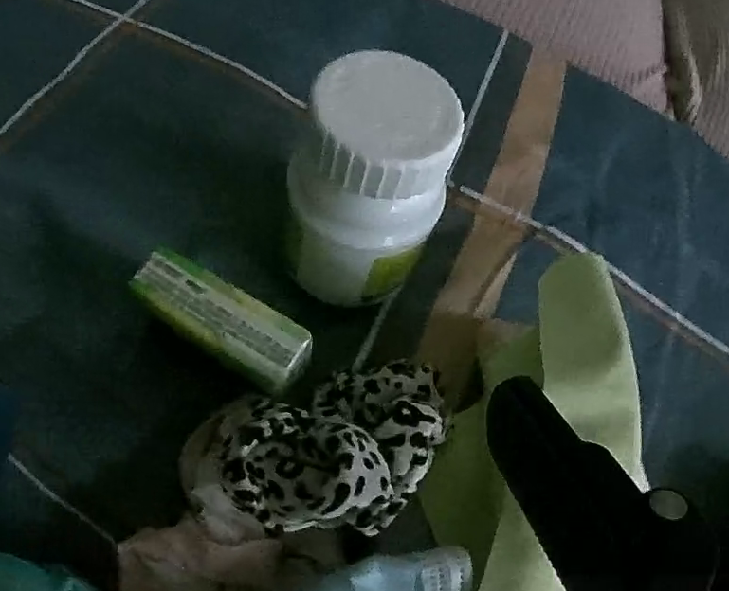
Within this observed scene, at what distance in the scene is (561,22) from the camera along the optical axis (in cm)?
39.9

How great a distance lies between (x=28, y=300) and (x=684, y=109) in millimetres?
484

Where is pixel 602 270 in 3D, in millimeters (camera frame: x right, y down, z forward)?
(87, -7, 199)

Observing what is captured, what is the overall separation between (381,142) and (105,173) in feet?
0.482

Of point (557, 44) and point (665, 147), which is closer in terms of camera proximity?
point (665, 147)

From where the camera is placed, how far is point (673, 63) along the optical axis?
446 millimetres

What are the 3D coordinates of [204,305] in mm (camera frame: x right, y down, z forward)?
(-54, 4, 191)

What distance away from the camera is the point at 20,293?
216 millimetres

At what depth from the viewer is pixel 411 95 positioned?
181mm

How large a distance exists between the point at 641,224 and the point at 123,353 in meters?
0.269

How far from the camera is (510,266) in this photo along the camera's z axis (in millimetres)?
269

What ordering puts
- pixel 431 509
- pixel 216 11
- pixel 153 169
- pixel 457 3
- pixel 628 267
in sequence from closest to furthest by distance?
pixel 431 509 < pixel 153 169 < pixel 628 267 < pixel 216 11 < pixel 457 3

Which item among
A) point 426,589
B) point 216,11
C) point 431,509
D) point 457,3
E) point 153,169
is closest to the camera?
point 426,589

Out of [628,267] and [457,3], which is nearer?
[628,267]

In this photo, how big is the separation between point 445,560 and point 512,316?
12.0cm

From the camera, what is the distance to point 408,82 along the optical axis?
0.183 meters

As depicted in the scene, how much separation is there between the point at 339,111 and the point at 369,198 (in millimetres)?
29

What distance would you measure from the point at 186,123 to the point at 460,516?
216 millimetres

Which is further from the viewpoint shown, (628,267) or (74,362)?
(628,267)

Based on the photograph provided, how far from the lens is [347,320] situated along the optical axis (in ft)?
0.808

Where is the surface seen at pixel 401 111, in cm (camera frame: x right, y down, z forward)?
(1.3, -5.7, 17.7)

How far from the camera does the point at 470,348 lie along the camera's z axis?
250mm

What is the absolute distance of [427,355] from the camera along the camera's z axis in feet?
0.804
